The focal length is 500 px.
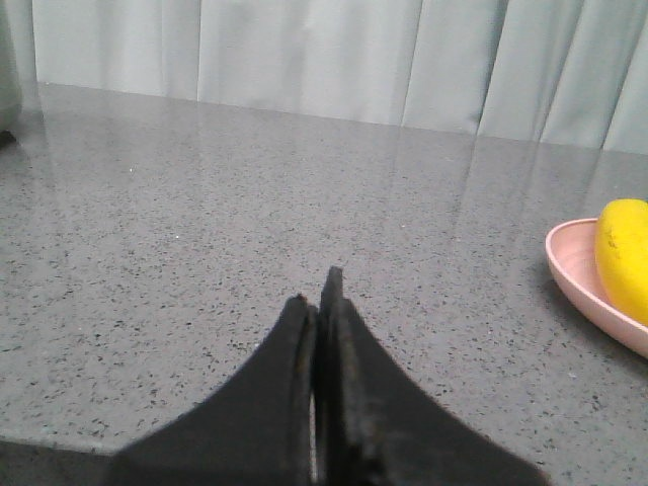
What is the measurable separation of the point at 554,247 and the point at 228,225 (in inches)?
9.00

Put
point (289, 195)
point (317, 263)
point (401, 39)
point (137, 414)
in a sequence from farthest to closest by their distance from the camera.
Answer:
point (401, 39) → point (289, 195) → point (317, 263) → point (137, 414)

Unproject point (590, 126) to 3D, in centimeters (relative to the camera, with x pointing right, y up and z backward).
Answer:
(40.5, 14.4, -76.3)

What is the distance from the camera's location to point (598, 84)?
737 mm

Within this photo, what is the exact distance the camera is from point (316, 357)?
11.1 cm

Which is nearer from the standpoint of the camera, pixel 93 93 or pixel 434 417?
pixel 434 417

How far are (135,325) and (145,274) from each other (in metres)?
0.05

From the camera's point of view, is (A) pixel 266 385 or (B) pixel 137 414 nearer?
(A) pixel 266 385

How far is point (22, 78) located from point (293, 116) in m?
0.45

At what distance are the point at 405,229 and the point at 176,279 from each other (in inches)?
7.32

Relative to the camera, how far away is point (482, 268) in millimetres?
344

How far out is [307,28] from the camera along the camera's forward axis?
734 mm

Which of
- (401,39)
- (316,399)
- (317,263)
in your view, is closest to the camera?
(316,399)

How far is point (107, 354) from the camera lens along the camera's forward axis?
9.02 inches

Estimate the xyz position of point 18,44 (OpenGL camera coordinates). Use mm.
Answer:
(-481, 277, -786)

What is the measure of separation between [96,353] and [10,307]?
0.06 m

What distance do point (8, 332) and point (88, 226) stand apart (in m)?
0.12

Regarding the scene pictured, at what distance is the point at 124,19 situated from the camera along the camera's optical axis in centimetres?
75.6

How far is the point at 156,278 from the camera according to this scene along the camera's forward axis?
29.3 cm

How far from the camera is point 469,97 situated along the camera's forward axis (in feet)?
2.46

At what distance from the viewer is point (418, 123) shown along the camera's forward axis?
0.77 metres

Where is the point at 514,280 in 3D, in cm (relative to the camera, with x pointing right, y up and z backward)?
(12.6, -4.0, -33.2)

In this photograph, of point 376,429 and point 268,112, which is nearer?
point 376,429
